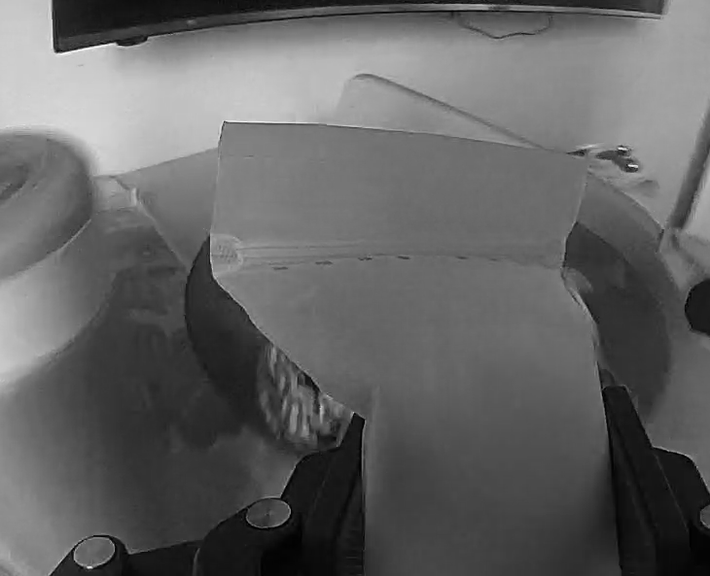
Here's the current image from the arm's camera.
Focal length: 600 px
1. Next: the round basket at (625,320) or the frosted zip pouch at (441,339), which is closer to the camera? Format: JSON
{"result": "frosted zip pouch"}
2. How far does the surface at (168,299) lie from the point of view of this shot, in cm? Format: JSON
{"result_cm": 39.9}
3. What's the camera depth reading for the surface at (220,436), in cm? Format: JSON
{"result_cm": 31.3}
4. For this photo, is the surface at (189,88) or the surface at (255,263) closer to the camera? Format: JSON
{"result": "surface at (255,263)"}
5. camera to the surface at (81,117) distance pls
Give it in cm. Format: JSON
{"result_cm": 50.4}
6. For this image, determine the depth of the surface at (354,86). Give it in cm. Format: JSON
{"result_cm": 63.5}
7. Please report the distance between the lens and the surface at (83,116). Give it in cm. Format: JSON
{"result_cm": 50.4}
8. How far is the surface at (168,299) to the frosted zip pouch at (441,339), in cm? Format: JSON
{"result_cm": 33.2}
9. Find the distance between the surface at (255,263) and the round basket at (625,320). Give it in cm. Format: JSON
{"result_cm": 27.7}
